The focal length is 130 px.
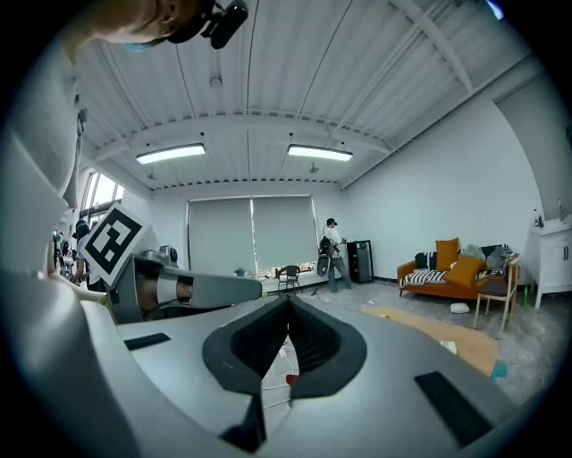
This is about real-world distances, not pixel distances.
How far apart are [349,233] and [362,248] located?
80.0 centimetres

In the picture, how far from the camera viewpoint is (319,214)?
370.2 cm

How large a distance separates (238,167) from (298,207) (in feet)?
6.187

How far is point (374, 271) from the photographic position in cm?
291.2

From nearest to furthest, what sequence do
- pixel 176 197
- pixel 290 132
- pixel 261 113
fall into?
pixel 261 113, pixel 290 132, pixel 176 197

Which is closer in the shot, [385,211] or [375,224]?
[385,211]

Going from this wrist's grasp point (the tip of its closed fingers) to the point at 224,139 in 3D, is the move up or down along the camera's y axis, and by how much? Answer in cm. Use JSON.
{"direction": "up", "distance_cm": 152.1}

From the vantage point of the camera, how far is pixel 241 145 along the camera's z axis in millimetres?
2032

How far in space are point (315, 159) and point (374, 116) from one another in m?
1.426

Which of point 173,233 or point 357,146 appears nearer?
point 357,146

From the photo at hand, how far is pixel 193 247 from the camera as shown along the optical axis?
297.0 centimetres

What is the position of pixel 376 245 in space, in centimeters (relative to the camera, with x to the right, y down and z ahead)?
(209.9, 36.8, 286.9)

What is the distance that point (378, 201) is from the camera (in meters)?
2.746

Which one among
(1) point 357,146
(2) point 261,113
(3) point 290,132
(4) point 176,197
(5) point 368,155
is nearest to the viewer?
(2) point 261,113

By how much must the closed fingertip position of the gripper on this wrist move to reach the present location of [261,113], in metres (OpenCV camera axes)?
(-0.370, -1.666, 1.383)

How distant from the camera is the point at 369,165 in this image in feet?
8.945

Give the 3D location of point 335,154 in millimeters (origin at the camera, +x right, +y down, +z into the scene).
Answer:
(786, -1273, 2016)

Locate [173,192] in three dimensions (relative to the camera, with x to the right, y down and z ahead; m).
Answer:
(-2.987, -0.972, 2.803)

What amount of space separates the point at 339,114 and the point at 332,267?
288.2 cm

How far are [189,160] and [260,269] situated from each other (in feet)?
9.412

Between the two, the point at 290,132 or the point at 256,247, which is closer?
the point at 290,132

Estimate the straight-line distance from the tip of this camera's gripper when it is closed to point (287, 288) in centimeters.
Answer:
329.1

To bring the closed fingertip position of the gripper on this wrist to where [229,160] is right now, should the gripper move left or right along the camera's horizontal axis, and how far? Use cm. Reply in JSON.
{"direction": "left", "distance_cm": 117.0}

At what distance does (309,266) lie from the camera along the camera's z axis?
3.514 m

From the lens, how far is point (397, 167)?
7.059 feet

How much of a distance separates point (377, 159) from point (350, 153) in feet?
3.275

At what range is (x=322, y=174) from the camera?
3.393 meters
